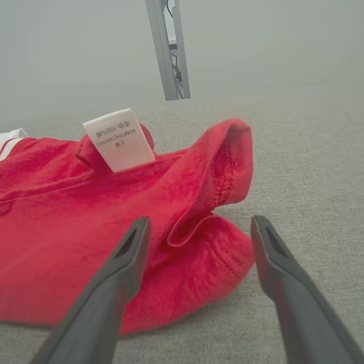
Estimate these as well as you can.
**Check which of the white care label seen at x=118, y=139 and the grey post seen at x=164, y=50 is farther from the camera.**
grey post

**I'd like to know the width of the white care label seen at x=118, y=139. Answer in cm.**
2.4

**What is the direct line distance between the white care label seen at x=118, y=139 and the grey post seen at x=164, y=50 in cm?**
60.7

